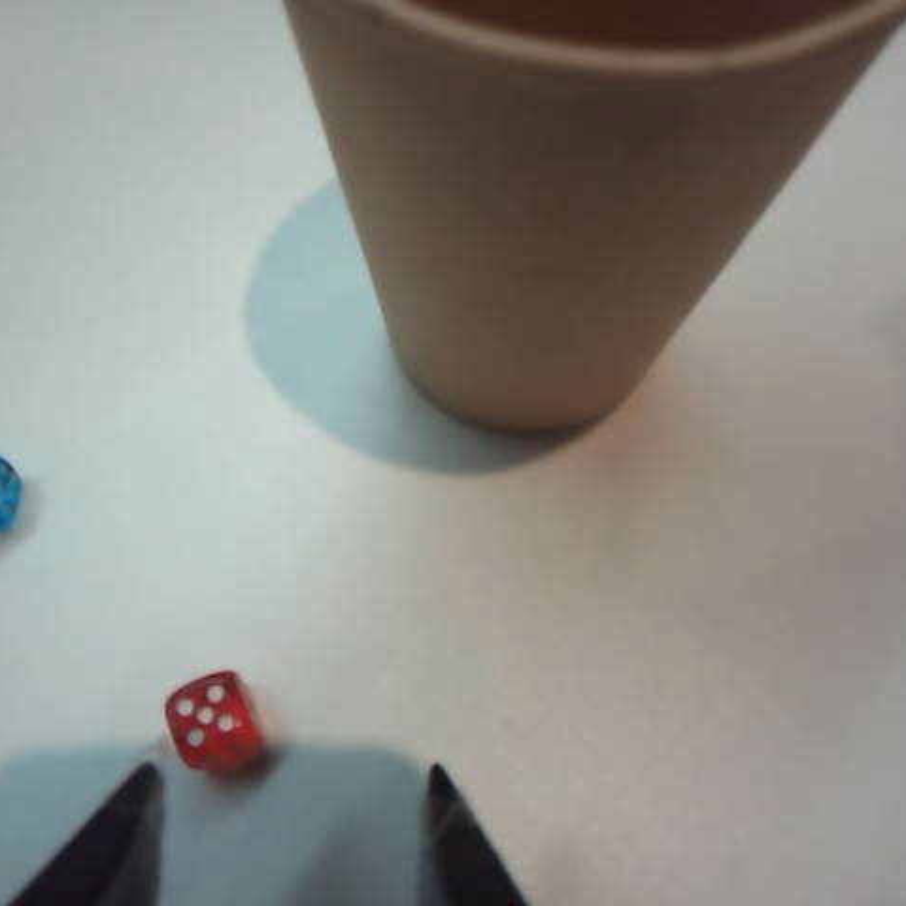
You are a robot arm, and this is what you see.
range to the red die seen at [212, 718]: 12.9 cm
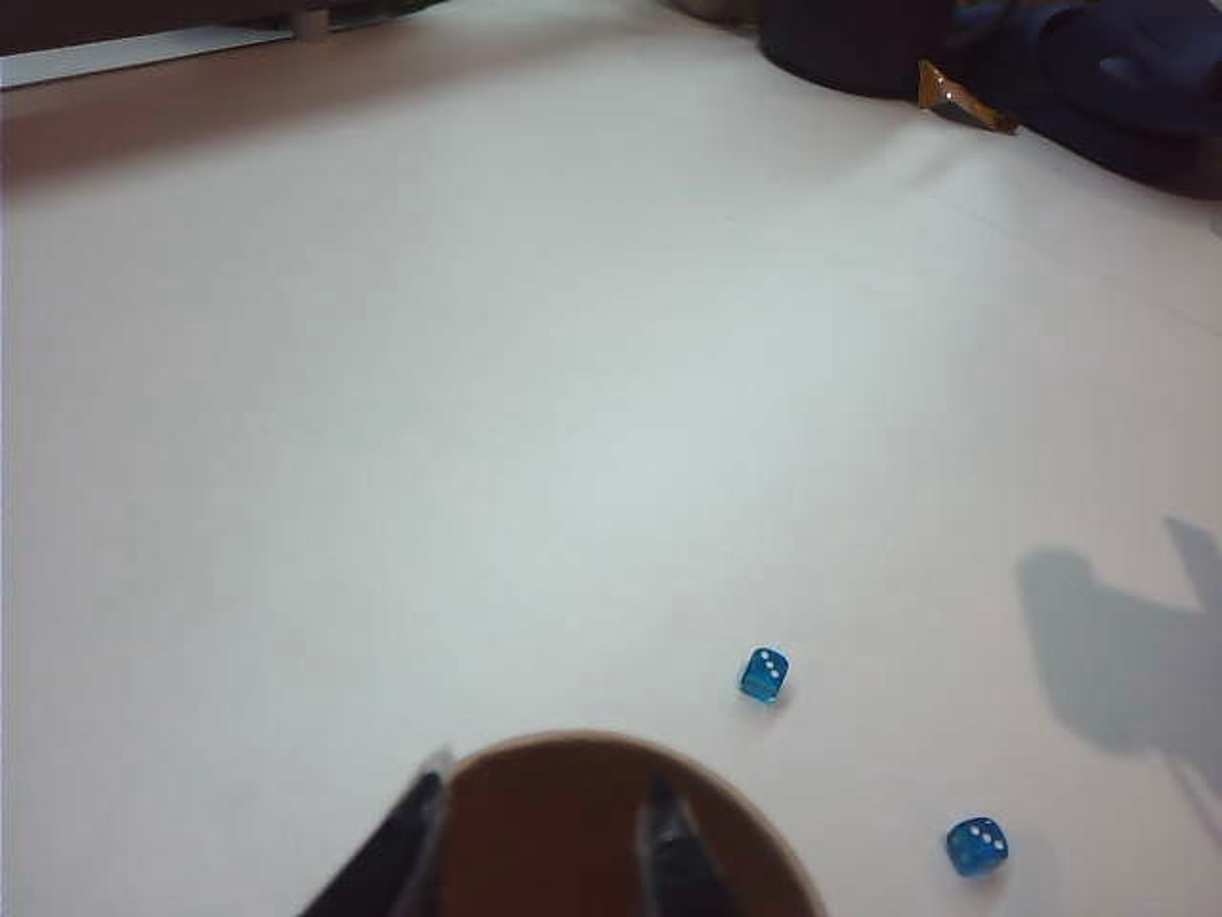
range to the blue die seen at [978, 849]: 23.6 cm
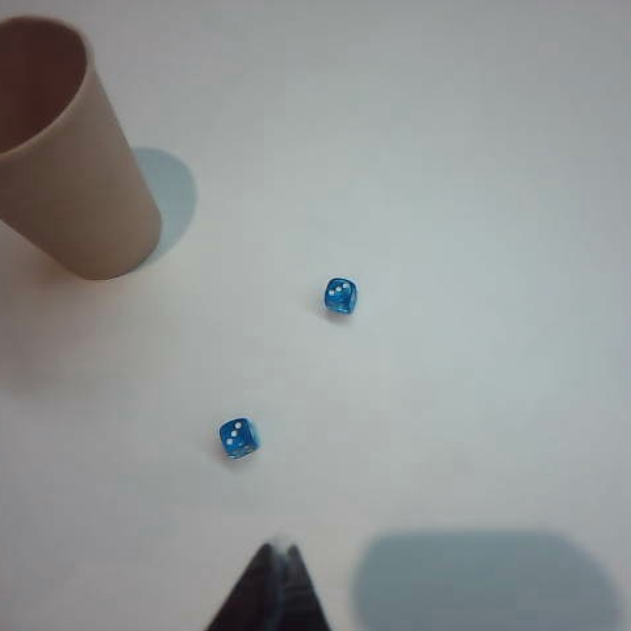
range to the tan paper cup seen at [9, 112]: 25.8 cm
